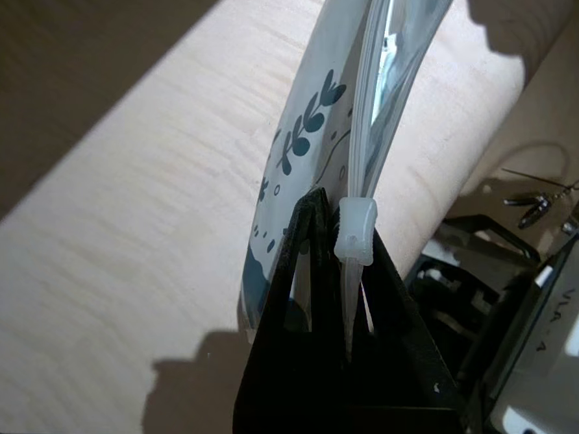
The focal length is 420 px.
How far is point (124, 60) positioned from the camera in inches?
10.38

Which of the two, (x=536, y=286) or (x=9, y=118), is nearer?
(x=9, y=118)

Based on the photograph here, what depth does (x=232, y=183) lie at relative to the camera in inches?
9.90

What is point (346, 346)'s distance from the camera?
0.081 meters

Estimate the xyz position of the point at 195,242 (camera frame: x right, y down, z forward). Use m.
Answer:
(-0.054, 0.014, 0.241)

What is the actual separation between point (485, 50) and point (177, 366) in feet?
0.950

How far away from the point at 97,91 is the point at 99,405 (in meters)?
0.179

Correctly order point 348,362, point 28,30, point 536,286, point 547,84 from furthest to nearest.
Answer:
point 547,84 → point 536,286 → point 28,30 → point 348,362

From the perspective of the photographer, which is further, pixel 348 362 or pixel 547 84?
pixel 547 84

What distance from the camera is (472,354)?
453mm

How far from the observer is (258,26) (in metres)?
0.281

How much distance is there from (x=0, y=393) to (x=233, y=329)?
0.394ft

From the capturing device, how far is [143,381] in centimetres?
22.0

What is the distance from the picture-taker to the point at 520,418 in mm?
324

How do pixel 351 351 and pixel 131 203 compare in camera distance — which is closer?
pixel 351 351

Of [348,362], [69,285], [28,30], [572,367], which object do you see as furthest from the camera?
[572,367]

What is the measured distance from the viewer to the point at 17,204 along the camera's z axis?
0.234 m

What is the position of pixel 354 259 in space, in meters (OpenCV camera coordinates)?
(0.014, 0.009, 0.090)

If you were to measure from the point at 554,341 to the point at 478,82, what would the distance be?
0.692 ft

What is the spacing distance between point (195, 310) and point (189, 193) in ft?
0.220

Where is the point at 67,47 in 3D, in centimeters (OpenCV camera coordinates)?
(-13.9, -10.5, 26.1)

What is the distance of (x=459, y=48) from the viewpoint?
0.295m

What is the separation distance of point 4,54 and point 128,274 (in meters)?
0.158
